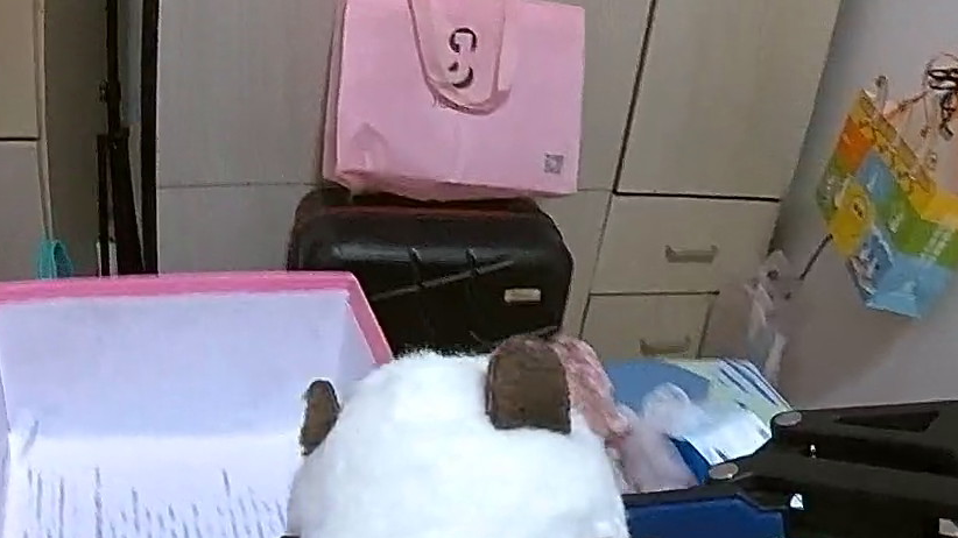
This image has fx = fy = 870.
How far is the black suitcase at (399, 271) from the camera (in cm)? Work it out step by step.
Actual span ~ 36.2 cm
Edge pixels: (286, 263), (569, 283)
Span in pixels = sqrt((569 - 286)**2 + (283 - 263)**2) = 284 px
Distance = focal length * actual span / span in pixels = 870 * 36.2 / 284 = 110.9 cm
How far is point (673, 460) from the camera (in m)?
0.490
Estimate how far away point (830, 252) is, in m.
1.349
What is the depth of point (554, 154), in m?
1.100
